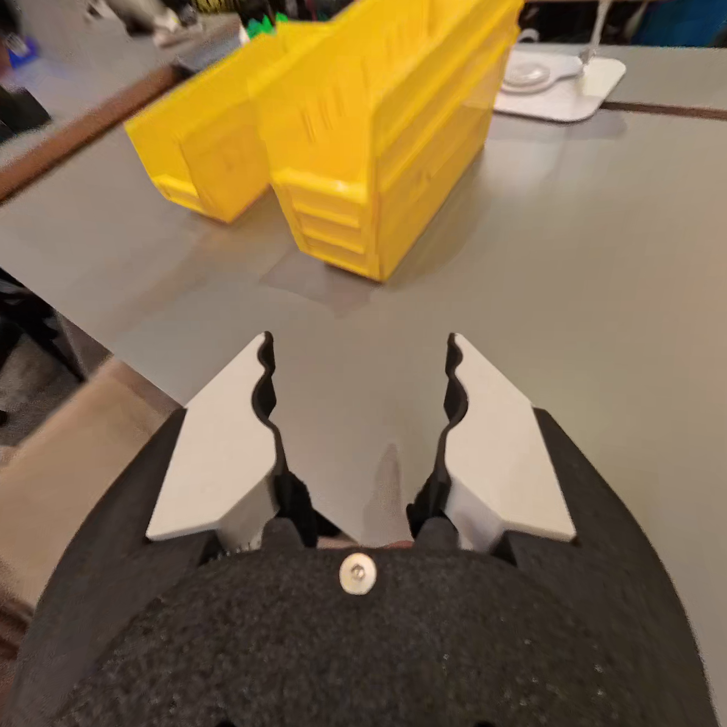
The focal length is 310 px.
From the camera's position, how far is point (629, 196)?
317 millimetres

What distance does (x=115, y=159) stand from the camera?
0.549 m

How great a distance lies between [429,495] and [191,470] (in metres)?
0.181

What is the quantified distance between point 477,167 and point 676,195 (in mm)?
202

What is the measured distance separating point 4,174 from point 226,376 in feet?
2.659

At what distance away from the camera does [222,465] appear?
7.2 centimetres

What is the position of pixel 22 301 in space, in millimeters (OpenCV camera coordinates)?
(-1190, -216, 1066)

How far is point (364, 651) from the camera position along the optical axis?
42 mm

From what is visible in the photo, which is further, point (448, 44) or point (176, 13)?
point (176, 13)

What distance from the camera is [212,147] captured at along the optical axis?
341 mm

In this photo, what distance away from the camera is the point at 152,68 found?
661 millimetres

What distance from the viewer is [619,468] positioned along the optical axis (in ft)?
0.675

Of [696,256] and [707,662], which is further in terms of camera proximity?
[696,256]

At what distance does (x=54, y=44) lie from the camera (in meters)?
0.191

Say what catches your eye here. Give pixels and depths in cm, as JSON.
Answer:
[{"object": "single bin", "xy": [204, 157], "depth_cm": 33.9}]

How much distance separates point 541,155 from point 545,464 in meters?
0.440

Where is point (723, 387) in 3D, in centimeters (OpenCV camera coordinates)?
(25.8, 1.7, 21.8)

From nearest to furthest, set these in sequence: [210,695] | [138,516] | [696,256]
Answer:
1. [210,695]
2. [138,516]
3. [696,256]
